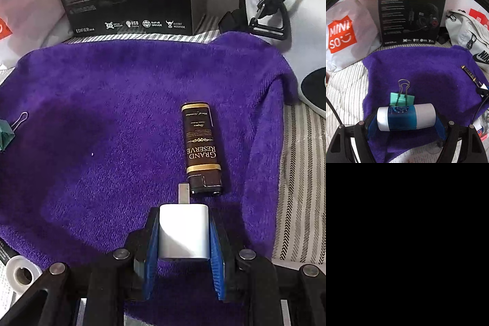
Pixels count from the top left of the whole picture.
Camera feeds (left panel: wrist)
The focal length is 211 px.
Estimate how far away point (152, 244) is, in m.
0.087
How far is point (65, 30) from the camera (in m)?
0.272
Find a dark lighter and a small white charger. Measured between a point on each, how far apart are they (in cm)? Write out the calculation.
Dark lighter: pixel (202, 147), depth ≈ 14.7 cm
Small white charger: pixel (184, 232), depth ≈ 10.3 cm
Gap in the image plane ≈ 4.8 cm
Depth gap = 14.7 - 10.3 = 4.4 cm
Straight-line distance = √(gap in the image plane² + depth gap²) = √(4.8² + 4.4²) = 6.5 cm
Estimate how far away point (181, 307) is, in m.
0.104
